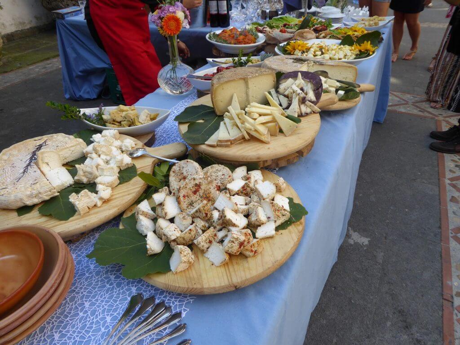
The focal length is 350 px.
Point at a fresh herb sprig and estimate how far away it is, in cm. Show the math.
Location: (77, 113)
Edges: (46, 104), (104, 121)
Size in the image = sqrt((104 - 46)^2 + (121 - 104)^2) = 60 px
Actual size: about 16.3 cm
Distance = focal length * actual size / size in the image = 350 * 16.3 / 60 = 95.1 cm
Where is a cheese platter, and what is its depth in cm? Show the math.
Location: (219, 241)
Edges: (90, 257), (306, 213)
Size in the image = sqrt((306 - 90)^2 + (257 - 213)^2) = 220 px
Actual size: about 41.5 cm
Distance = focal length * actual size / size in the image = 350 * 41.5 / 220 = 66.0 cm
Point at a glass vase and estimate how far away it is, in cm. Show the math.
Location: (174, 72)
Edges: (172, 36), (176, 94)
Size in the image = sqrt((176 - 172)^2 + (94 - 36)^2) = 58 px
Actual size: about 21.1 cm
Distance = focal length * actual size / size in the image = 350 * 21.1 / 58 = 127.3 cm
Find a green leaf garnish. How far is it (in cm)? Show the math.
Location: (130, 251)
Edges: (96, 240), (169, 266)
Size in the image = sqrt((169 - 96)^2 + (266 - 240)^2) = 77 px
Actual size: about 14.5 cm
Distance = focal length * actual size / size in the image = 350 * 14.5 / 77 = 65.9 cm
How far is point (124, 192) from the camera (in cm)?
77.7
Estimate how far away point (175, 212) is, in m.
0.70
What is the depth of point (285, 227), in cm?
70.3
